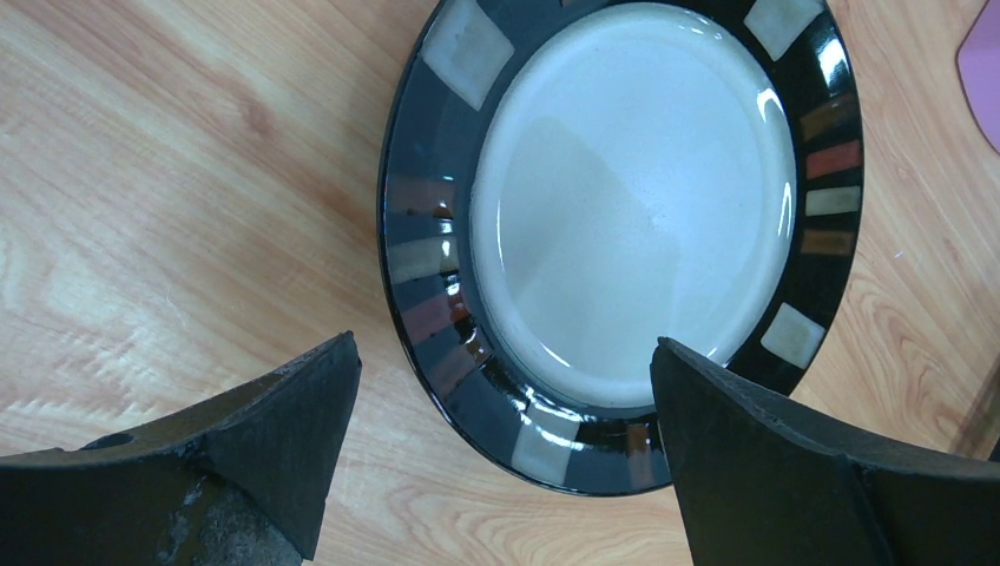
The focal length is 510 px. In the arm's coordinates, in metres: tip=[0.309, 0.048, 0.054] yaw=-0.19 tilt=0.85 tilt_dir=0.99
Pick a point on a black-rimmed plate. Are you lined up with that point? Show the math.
Black-rimmed plate: at (640, 126)
Spot straight below the gripper: (472, 329)
Offset right in the picture ≈ 0.071 m
Offset up in the picture ≈ 0.074 m
Picture right, in the arm's axes = (cos(yaw), sin(yaw)) = (cos(-0.19), sin(-0.19)) = (0.982, -0.189)
Picture up, in the arm's axes = (-sin(yaw), cos(yaw)) = (0.189, 0.982)
Move = offset right × picture right + offset up × picture up = 0.071 × (0.982, -0.189) + 0.074 × (0.189, 0.982) = (0.084, 0.059) m
Goal = tip + move = (0.309, 0.048) + (0.084, 0.059) = (0.393, 0.107) m
Distance to move = √(0.084² + 0.059²) = 0.103 m
Lined up (within 0.02 m)? 0.103 ≥ 0.02, so no
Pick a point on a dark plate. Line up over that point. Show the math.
Dark plate: at (578, 448)
Spot straight below the gripper: (472, 329)
Offset right in the picture ≈ 0.044 m
Offset up in the picture ≈ -0.051 m
Picture right, in the arm's axes = (cos(yaw), sin(yaw)) = (cos(-0.19), sin(-0.19)) = (0.982, -0.189)
Picture up, in the arm's axes = (-sin(yaw), cos(yaw)) = (0.189, 0.982)
Move = offset right × picture right + offset up × picture up = 0.044 × (0.982, -0.189) + (-0.051) × (0.189, 0.982) = (0.034, -0.058) m
Goal = tip + move = (0.309, 0.048) + (0.034, -0.058) = (0.343, -0.010) m
Distance to move = √(0.034² + (-0.058)²) = 0.067 m
Lined up already (within 0.02 m)? 0.067 ≥ 0.02, so no
